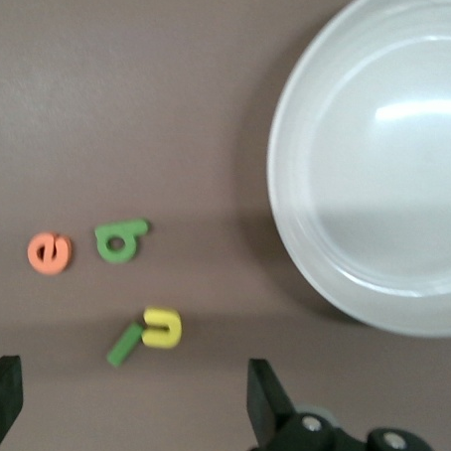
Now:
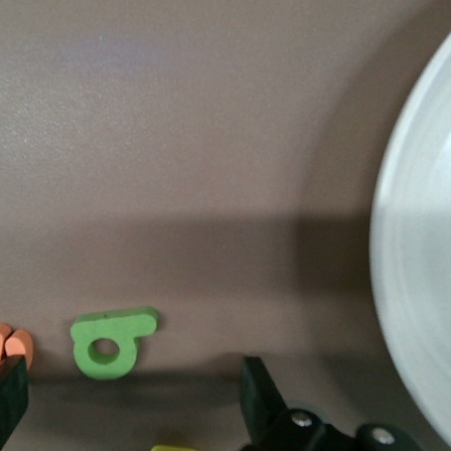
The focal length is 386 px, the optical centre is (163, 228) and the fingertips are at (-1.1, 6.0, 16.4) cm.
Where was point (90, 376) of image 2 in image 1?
[108, 261]
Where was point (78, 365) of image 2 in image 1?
[100, 253]
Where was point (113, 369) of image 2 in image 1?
[121, 256]
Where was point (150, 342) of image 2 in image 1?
[144, 240]
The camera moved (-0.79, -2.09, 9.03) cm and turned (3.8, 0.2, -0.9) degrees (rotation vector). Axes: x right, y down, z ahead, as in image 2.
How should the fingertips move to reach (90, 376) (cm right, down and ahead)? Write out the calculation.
Same point in image 1: (108, 261)
Lens distortion: small
Without the rotation = (108, 261) rotated by (-3.8, -0.2, 0.9) degrees = (105, 286)
Parallax in y = 286 - 376 = -90 px
Pixels from centre = 286 - 228 = 58 px
Depth = (focal length * move down - pixels from centre * move ahead) / parallax = (386 * (-2.09) - 58 * 9.03) / (-90) = (-806.74 - 523.74) / (-90) = -1330.48 / (-90) = 14.8 cm
Right of the camera = (x - centre x) * depth / focal length = (90 - 163) * 14.8 / 386 = -2.8 cm
Down from the camera = (y - centre y) * depth / focal length = (376 - 228) * 14.8 / 386 = 5.7 cm
Offset = (right, down, depth) - fingertips = (-2.8, 5.7, 14.8) - (-1.1, 6.0, 16.4) = (-1.7, -0.3, -1.6) cm
Is that point where the fingertips would close? yes
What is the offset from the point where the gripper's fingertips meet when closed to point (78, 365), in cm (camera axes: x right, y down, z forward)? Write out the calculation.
Same point in image 1: (100, 253)
Lens distortion: small
Without the rotation = (100, 253) rotated by (-3.8, -0.2, 0.9) degrees = (98, 278)
Parallax in y = 278 - 365 = -87 px
Pixels from centre = 278 - 228 = 50 px
Depth = (focal length * move down - pixels from centre * move ahead) / parallax = (386 * (-2.09) - 50 * 9.03) / (-87) = (-806.74 - 451.5) / (-87) = -1258.24 / (-87) = 14.5 cm
Right of the camera = (x - centre x) * depth / focal length = (78 - 163) * 14.5 / 386 = -3.2 cm
Down from the camera = (y - centre y) * depth / focal length = (365 - 228) * 14.5 / 386 = 5.1 cm
Offset = (right, down, depth) - fingertips = (-3.2, 5.1, 14.5) - (-1.1, 6.0, 16.4) = (-2.1, -0.9, -1.9) cm
Is that point where the fingertips would close? maybe
